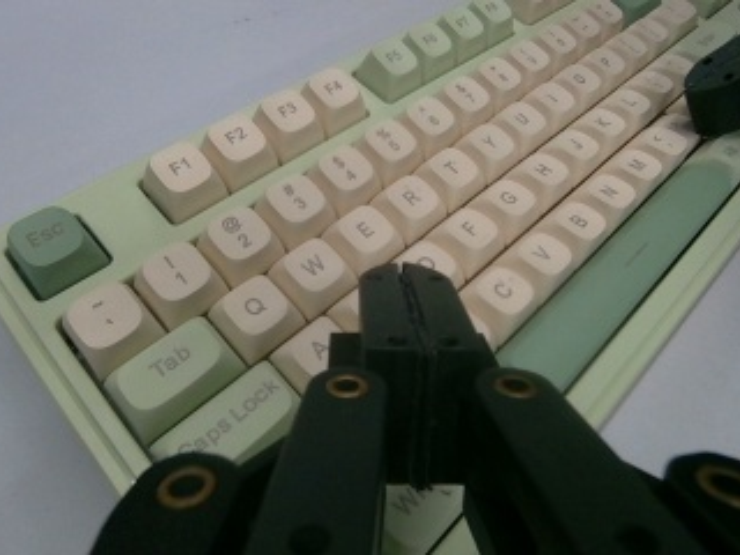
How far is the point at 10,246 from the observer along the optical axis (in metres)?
0.12

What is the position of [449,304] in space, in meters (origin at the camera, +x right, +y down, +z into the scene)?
(0.014, 0.005, 0.088)

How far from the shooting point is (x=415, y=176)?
15.3cm

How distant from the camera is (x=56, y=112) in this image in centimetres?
19.9

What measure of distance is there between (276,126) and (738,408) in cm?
16.4

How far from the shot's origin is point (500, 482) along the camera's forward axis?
0.06 m

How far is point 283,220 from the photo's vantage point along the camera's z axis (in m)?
0.14

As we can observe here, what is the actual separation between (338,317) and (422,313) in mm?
46

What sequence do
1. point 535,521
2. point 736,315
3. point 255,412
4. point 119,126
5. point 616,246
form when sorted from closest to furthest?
1. point 535,521
2. point 255,412
3. point 616,246
4. point 736,315
5. point 119,126

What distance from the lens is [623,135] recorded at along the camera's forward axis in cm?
18.1

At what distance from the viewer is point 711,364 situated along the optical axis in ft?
0.54

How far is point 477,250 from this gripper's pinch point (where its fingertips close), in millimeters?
40

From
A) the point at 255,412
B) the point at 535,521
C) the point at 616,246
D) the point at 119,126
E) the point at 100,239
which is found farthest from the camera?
the point at 119,126

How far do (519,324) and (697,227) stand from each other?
0.246ft

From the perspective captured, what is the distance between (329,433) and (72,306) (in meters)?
0.08

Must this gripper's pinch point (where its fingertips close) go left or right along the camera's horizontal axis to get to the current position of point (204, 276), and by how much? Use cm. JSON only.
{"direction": "left", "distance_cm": 4.5}

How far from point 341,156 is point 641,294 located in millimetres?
95

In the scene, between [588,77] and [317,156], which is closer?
[317,156]

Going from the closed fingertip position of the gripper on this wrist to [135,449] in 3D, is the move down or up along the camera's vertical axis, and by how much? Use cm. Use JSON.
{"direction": "down", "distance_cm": 3.0}

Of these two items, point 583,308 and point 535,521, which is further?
point 583,308

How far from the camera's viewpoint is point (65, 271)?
120 millimetres

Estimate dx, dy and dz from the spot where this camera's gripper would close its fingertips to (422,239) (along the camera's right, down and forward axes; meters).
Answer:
(0.011, -0.019, 0.035)

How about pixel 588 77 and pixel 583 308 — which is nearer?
pixel 583 308

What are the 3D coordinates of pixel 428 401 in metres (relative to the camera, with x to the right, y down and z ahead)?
(0.009, 0.019, 0.076)

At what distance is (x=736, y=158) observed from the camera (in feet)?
0.59

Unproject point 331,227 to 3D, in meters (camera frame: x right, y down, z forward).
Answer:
(-0.011, -0.014, 0.140)

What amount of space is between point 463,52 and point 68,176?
155 millimetres
